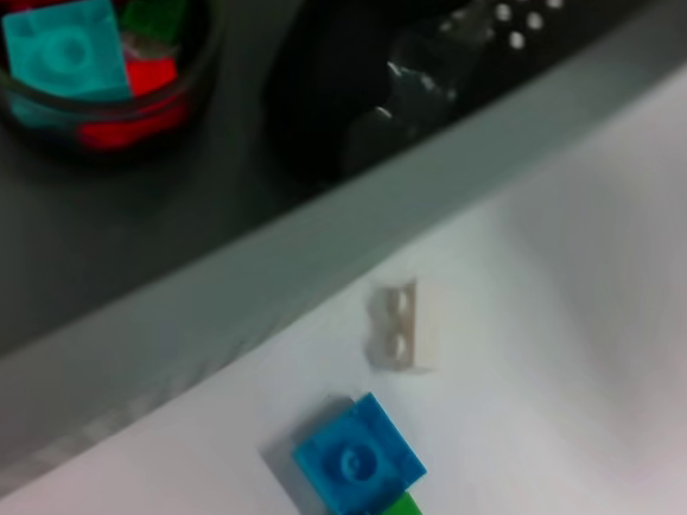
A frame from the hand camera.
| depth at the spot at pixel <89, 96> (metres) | 0.204 |
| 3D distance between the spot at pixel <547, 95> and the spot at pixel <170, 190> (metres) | 0.165 |
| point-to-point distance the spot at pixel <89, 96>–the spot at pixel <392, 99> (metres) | 0.085 |
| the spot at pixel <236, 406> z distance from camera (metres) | 0.234 |
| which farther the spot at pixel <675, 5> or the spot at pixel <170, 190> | spot at pixel <170, 190> |
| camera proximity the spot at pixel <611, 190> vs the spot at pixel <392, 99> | spot at pixel <392, 99> |
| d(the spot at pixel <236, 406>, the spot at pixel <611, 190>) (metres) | 0.171 |
